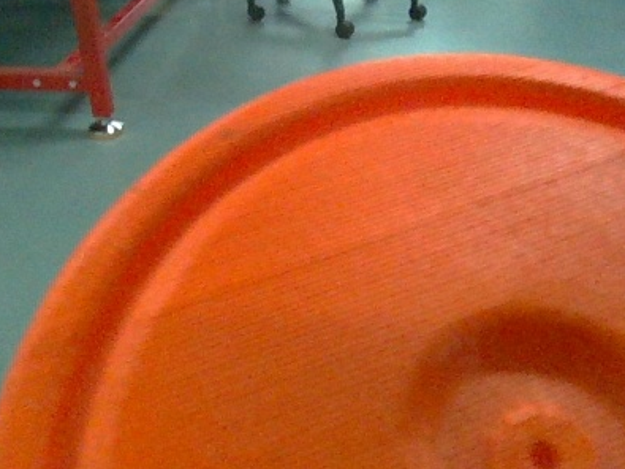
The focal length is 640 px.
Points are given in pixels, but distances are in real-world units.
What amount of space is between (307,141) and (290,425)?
52mm

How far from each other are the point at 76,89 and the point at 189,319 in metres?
1.467

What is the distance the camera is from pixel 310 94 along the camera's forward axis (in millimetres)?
120

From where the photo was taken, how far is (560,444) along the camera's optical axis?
0.288 ft

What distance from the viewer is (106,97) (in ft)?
4.784

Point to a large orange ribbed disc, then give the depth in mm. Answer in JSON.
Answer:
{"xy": [424, 338], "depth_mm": 95}

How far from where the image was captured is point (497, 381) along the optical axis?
94 mm

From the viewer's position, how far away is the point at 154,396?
9.3 centimetres

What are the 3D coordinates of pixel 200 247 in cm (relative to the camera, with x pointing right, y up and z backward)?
(-1.9, -0.2, -10.7)

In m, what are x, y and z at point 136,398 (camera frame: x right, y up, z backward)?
(-0.025, -0.024, -0.094)

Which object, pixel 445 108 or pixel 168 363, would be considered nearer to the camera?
pixel 168 363

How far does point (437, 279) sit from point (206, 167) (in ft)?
0.148

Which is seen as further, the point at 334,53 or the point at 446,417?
the point at 334,53

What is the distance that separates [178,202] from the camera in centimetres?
11.0

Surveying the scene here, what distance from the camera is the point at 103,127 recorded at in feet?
4.885

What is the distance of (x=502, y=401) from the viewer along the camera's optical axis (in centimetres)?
9.2

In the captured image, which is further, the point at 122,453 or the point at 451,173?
the point at 451,173

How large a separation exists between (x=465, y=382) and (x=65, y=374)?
0.059 meters
